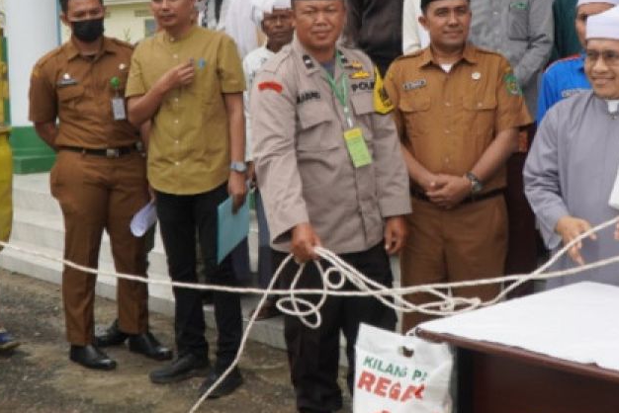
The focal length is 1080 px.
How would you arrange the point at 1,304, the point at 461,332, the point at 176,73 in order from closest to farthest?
1. the point at 461,332
2. the point at 176,73
3. the point at 1,304

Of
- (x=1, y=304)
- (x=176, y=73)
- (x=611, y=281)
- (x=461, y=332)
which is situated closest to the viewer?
(x=461, y=332)

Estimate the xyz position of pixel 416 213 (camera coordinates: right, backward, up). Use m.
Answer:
(0.45, -4.49, -0.03)

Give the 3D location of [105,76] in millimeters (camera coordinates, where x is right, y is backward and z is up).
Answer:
(-1052, -5563, 672)

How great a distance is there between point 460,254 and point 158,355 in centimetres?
215

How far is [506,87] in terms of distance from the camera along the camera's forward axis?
439cm

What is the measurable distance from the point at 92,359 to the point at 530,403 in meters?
3.35

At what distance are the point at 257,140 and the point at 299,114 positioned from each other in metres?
0.20

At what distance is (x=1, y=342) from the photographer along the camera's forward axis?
6220 mm

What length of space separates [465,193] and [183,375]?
6.50ft

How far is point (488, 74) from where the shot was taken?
4394 millimetres

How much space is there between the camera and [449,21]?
427cm

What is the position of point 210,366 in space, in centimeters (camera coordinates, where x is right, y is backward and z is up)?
(-52, -571, -83)

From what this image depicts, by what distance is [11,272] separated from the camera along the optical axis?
8600 mm

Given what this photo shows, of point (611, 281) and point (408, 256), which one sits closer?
point (611, 281)

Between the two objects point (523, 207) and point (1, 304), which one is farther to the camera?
point (1, 304)

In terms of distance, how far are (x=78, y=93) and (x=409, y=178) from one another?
2.00 meters

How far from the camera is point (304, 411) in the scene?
4418 mm

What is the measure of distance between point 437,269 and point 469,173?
434mm

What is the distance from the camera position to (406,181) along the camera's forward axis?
4.32 metres

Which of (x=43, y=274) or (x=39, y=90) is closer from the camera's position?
(x=39, y=90)

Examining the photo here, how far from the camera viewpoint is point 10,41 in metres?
10.2

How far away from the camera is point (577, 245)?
347 cm
